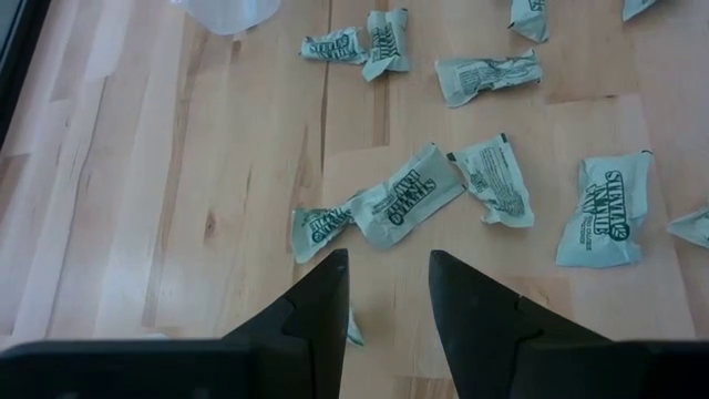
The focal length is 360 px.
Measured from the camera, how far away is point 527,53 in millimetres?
195

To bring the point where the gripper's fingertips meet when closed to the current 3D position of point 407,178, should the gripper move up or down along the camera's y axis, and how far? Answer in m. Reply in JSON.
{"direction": "up", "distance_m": 0.032}

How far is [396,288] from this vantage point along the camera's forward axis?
0.19 meters

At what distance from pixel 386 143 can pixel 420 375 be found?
0.13 metres

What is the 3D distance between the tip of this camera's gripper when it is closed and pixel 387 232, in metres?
0.09

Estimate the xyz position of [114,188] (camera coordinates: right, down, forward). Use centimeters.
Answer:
(-19.6, -1.1, 28.6)

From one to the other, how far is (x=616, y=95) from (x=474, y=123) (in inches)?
2.78

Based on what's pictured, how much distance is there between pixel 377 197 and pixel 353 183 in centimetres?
3.0

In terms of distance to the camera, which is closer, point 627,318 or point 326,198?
point 627,318

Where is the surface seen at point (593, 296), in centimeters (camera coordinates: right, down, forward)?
(10.7, 4.3, 16.2)

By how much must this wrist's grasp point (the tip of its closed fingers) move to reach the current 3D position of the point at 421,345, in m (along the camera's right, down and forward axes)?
(0.022, 0.053, 0.071)

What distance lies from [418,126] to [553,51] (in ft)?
0.28

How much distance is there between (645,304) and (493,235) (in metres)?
0.07

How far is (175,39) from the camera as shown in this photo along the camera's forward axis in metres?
0.31

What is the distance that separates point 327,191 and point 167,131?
155mm

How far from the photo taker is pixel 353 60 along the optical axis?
240mm

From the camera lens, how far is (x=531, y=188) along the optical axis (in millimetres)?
184

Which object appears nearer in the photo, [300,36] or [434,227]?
[434,227]

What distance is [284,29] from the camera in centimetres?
27.4

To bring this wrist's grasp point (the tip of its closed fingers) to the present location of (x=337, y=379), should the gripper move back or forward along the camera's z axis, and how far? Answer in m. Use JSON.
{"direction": "back", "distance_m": 0.024}

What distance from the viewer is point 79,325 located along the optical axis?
0.847ft

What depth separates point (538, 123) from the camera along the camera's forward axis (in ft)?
0.63

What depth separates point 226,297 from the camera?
0.23 metres

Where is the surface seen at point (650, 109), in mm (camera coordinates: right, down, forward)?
(145, -46, 176)

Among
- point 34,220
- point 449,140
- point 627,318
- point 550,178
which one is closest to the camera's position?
point 627,318

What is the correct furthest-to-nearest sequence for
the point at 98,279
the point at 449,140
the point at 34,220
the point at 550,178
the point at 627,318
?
the point at 34,220 → the point at 98,279 → the point at 449,140 → the point at 550,178 → the point at 627,318

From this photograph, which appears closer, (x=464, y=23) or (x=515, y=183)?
(x=515, y=183)
